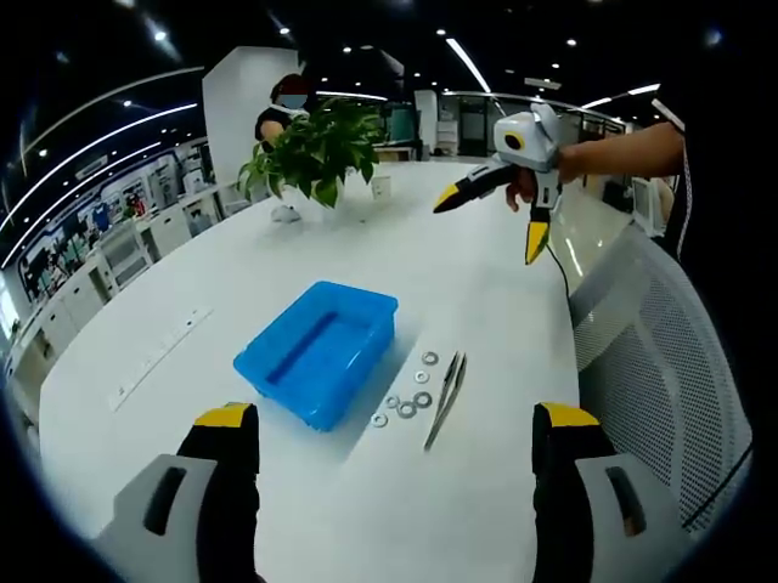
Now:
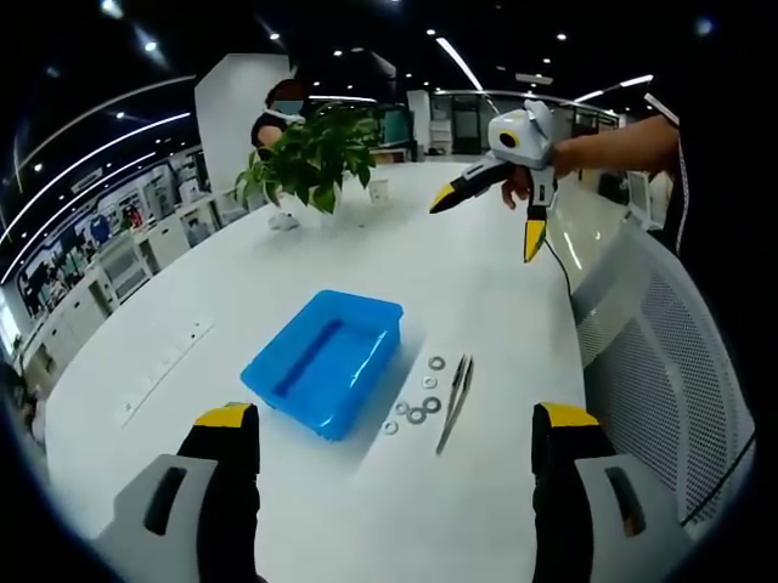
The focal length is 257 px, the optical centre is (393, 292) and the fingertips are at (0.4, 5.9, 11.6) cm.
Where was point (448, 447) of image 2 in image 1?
[437, 443]
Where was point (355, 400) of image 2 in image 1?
[346, 391]
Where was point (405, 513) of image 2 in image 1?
[392, 507]
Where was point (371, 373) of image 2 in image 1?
[363, 365]
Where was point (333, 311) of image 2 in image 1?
[329, 302]
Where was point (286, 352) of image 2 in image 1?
[280, 341]
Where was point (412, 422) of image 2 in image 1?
[402, 416]
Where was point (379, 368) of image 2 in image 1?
[372, 361]
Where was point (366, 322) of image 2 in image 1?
[361, 314]
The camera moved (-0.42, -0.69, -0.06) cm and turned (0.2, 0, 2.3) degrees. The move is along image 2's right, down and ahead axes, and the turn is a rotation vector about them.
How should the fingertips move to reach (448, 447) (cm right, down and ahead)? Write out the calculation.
Match in image 1: (437, 443)
Lens distortion: too large to triangulate
Depth by eye ≈ 20.4 cm
Right of the camera ≈ 5.0 cm
Down from the camera ≈ 14.5 cm
From the fingertips = (right, down, depth) - fingertips = (5.0, 14.5, 20.4) - (0.4, 5.9, 11.6) = (4.6, 8.6, 8.8) cm
Between the fingers? no
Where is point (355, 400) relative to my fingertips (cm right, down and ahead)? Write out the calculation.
Match in image 1: (346, 391)
Lens distortion: small
Corrected for the turn = (346, 391) rotated by (-0.2, 0, -2.3) degrees = (350, 394)
Shift in y = 394 - 400 = -6 px, too small to triangulate
Depth by eye ≈ 22.9 cm
Right of the camera ≈ -3.7 cm
Down from the camera ≈ 10.3 cm
From the fingertips = (right, down, depth) - fingertips = (-3.7, 10.3, 22.9) - (0.4, 5.9, 11.6) = (-4.1, 4.4, 11.3) cm
Between the fingers? no
